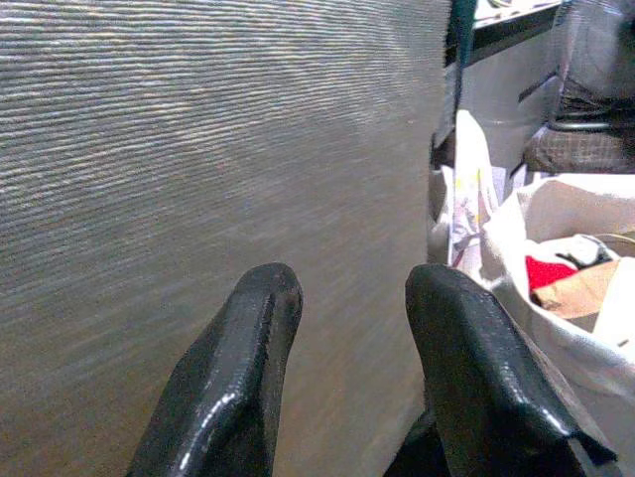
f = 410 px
Input: If you stretched a string from the spot at pixel [577, 376] straight to the spot at pixel [515, 386], how long would it be?
Output: The distance is about 34.4 cm.
Input: From the camera's point of view, which is nearer: the spot at pixel [169, 34] or the spot at pixel [379, 371]?
Output: It looks like the spot at pixel [169, 34] is nearer.
Input: I want to know how far the spot at pixel [434, 373] is from the spot at pixel [143, 188].
Output: They're about 8.7 cm apart.
Input: What's the depth of the spot at pixel [434, 373] in this frame?
Output: The spot at pixel [434, 373] sits about 8.3 cm away.
